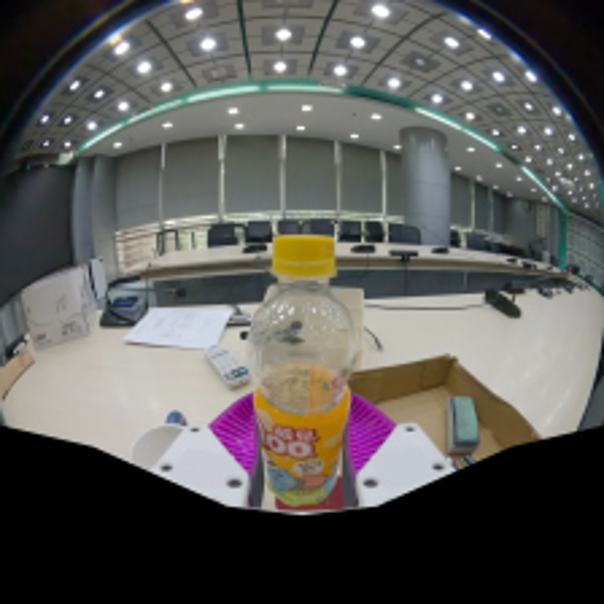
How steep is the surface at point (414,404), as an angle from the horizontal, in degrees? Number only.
1
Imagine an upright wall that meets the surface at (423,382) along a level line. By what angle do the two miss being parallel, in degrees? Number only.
4
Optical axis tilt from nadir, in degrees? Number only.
70
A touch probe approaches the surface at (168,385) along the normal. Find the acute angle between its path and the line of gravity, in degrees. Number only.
0
